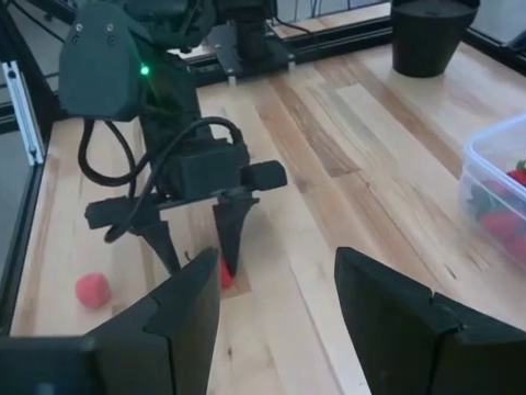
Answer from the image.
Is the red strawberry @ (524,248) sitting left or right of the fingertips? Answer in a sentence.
Horizontally, the red strawberry @ (524,248) is offset from the gripper to the right.
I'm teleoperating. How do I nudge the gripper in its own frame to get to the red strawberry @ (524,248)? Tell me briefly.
You'd move 23.6 centimetres right, 9.4 centimetres down and 18.1 centimetres forward.
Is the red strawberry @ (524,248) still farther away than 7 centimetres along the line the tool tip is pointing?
Yes
